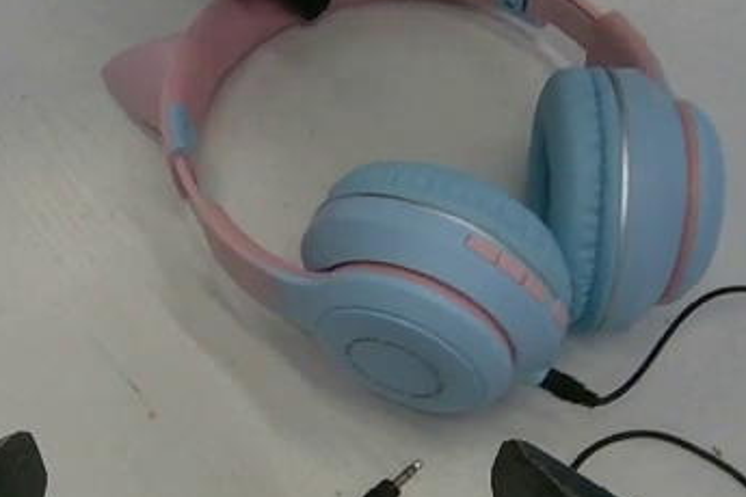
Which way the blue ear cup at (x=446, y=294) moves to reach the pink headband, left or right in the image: left.
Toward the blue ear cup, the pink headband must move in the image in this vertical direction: down.
